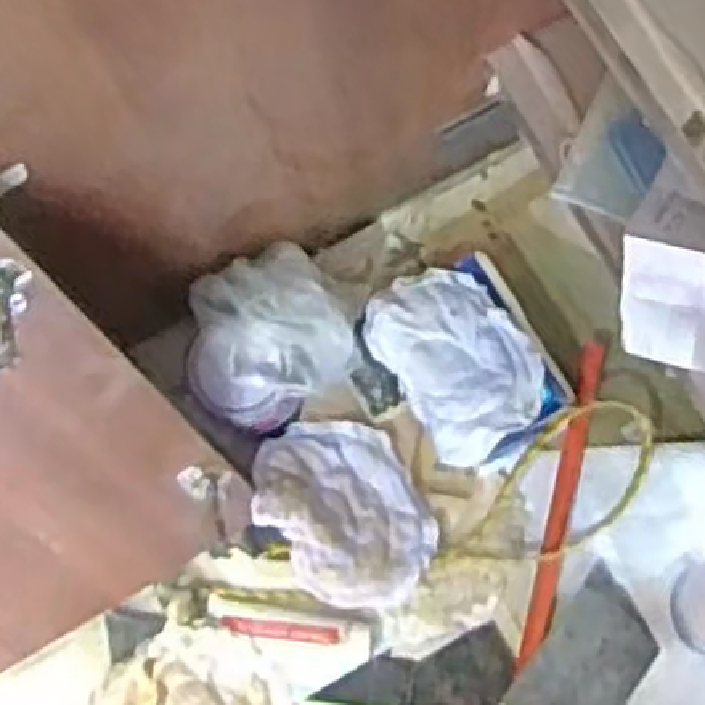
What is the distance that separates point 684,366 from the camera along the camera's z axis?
3.260 feet

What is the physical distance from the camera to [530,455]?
1175mm

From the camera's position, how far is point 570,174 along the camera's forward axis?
1.047 meters

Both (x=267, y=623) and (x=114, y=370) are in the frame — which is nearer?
(x=114, y=370)

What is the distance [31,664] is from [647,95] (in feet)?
2.487

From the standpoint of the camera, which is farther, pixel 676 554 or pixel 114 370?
pixel 676 554

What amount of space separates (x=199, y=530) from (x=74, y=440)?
0.173 m

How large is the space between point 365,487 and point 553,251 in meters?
0.332

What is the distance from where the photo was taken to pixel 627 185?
103.8 centimetres

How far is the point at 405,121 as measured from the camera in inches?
44.64

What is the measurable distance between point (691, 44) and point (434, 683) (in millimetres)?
650

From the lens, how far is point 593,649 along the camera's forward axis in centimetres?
115.4

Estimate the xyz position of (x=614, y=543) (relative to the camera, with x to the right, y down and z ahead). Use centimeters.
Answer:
(25.2, 18.2, 118.6)

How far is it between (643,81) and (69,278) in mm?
502

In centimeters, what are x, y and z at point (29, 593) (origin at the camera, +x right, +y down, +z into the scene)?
(-27.9, 20.7, 112.3)

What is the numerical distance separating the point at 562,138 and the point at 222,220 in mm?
314

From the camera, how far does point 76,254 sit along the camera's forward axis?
1007 millimetres

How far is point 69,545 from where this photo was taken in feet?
3.644

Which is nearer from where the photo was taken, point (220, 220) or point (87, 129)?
point (87, 129)

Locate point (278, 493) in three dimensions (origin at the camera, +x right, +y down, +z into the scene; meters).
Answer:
(-0.066, 0.127, 1.148)

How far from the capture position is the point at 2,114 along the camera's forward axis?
818 millimetres
